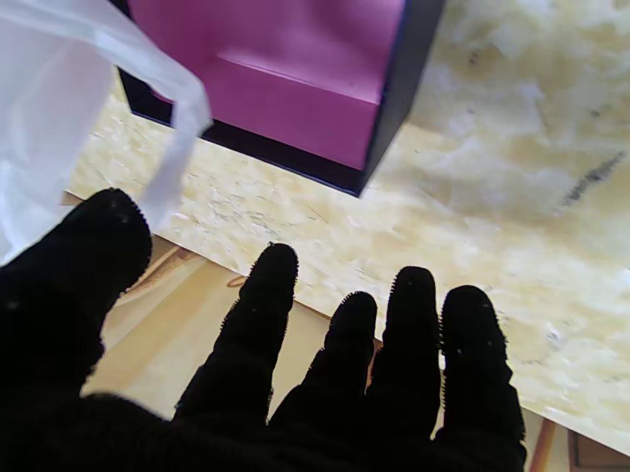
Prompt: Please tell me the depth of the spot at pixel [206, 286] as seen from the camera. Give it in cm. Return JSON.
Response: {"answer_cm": 40.8}

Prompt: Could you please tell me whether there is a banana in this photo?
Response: No, there isn't one.

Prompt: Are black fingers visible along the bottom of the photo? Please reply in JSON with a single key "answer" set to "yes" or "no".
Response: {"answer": "yes"}

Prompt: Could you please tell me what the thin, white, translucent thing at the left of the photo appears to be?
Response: It appears to be a thin, crumpled sheet of plastic or a plastic bag.

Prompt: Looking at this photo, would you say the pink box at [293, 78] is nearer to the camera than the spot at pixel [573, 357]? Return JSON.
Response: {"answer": true}

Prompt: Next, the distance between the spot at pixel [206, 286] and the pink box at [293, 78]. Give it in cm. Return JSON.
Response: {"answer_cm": 27.2}

